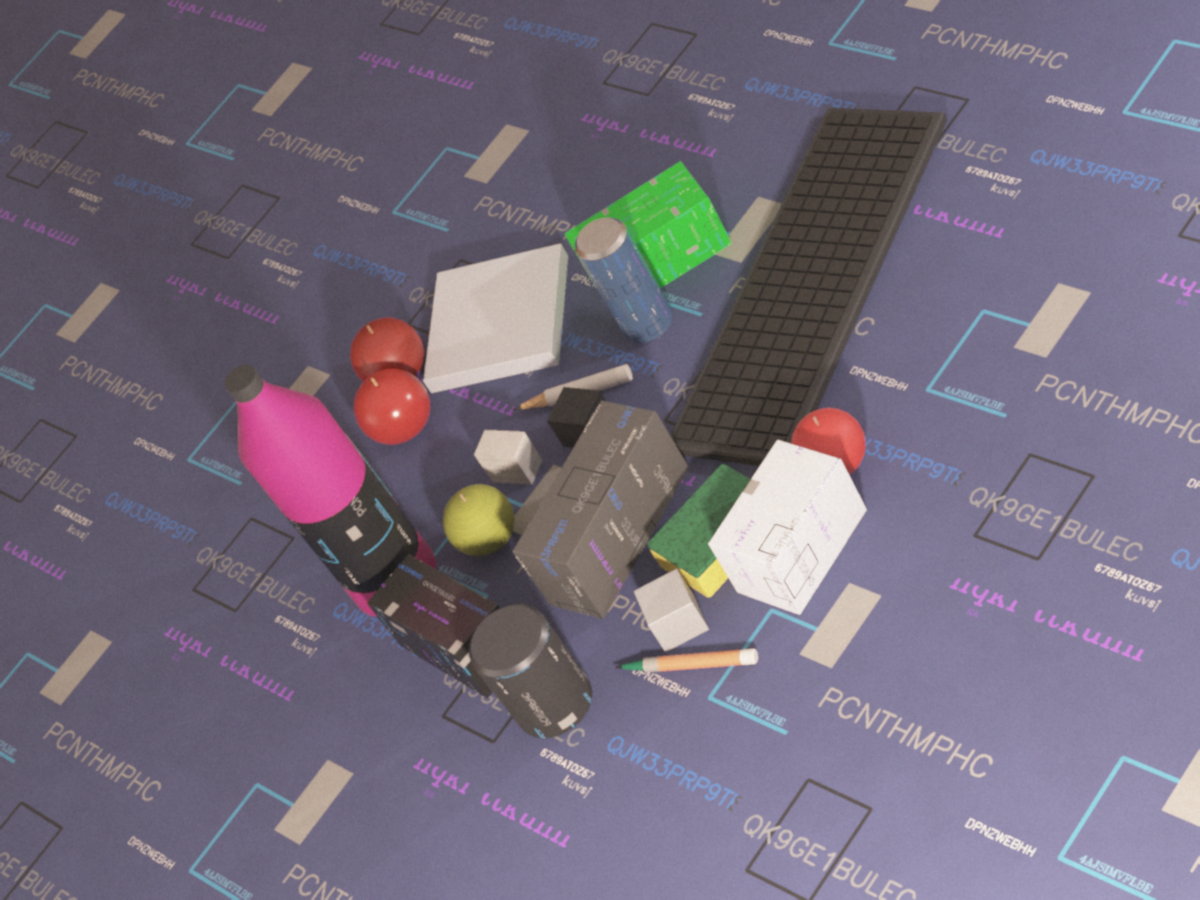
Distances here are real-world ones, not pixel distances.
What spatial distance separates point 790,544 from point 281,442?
1.482 ft

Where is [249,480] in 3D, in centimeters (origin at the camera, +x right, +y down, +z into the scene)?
(-35.7, 3.1, 253.0)

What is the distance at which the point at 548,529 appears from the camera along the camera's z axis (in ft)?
7.255

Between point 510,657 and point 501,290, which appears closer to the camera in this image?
point 510,657

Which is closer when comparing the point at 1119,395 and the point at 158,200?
the point at 1119,395

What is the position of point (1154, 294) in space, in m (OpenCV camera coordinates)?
(0.498, -0.140, 2.227)

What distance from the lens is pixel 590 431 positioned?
2265 millimetres

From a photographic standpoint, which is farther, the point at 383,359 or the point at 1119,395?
the point at 383,359

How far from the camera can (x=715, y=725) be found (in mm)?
2123

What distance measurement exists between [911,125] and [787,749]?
0.702 metres

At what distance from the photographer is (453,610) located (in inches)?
87.23

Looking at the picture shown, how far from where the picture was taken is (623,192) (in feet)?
8.464

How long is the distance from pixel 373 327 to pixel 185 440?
26.0cm

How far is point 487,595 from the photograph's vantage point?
7.586 feet

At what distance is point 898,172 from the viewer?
7.954 ft

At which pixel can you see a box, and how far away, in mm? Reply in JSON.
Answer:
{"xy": [497, 318], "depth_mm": 2505}

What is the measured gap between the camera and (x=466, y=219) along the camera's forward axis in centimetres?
264.9

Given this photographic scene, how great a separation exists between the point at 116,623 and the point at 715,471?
0.649m
